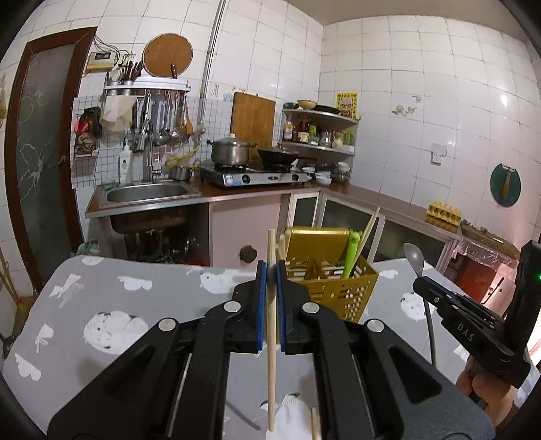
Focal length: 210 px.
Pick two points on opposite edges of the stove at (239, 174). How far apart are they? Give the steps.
True size ≈ 77.3 cm
Opposite edges: (199, 173), (307, 176)
Size in pixels = √((307 - 199)² + (176 - 173)²) = 108 px
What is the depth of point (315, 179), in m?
1.77
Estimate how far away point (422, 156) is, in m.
1.39
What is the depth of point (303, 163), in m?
2.10
